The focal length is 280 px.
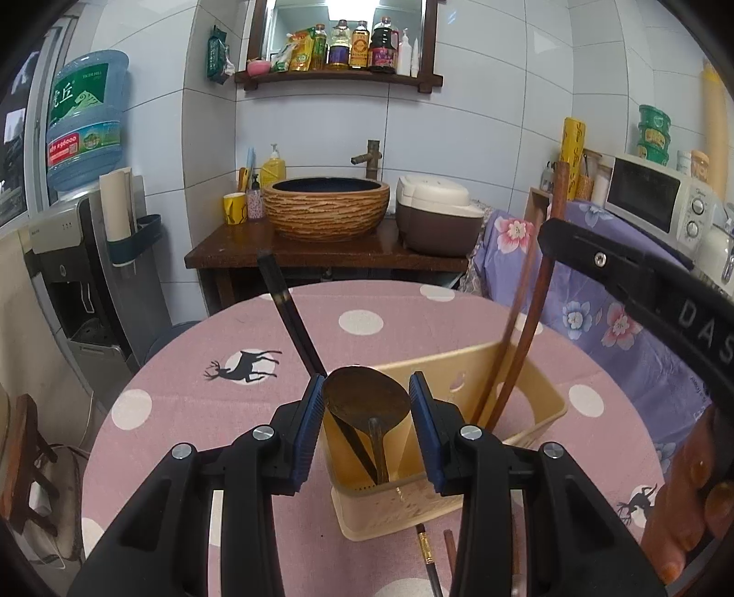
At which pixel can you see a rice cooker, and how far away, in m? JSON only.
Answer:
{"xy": [435, 216], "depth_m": 0.636}

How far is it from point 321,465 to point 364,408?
0.175 m

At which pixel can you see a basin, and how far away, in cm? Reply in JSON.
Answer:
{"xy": [325, 207], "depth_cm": 66.4}

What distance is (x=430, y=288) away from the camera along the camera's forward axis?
570 mm

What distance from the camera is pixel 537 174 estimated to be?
3.386 feet

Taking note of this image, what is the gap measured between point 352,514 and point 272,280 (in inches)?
5.05

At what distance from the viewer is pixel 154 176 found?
0.574 metres

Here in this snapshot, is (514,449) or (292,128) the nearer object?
(514,449)

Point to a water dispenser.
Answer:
[87, 257]

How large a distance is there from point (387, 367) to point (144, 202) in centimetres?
89.3

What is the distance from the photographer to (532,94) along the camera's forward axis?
2.673ft

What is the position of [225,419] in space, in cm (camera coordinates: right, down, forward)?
(-16.5, 12.9, 27.9)

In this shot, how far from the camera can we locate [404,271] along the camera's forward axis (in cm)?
76.9

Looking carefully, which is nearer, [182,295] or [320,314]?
[320,314]

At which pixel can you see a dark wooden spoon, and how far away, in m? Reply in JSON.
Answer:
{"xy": [368, 400], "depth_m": 0.123}

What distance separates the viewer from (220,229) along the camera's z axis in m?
0.848

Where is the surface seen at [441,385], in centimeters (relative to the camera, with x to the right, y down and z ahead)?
(5.0, 5.2, 18.2)

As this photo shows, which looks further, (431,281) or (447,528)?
(431,281)

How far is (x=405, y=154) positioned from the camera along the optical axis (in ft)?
3.239

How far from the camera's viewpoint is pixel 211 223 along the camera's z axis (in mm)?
814

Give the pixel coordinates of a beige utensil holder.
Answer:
(450, 500)

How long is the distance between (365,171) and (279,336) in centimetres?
84.5

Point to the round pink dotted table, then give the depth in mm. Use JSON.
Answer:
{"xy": [192, 413], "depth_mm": 276}
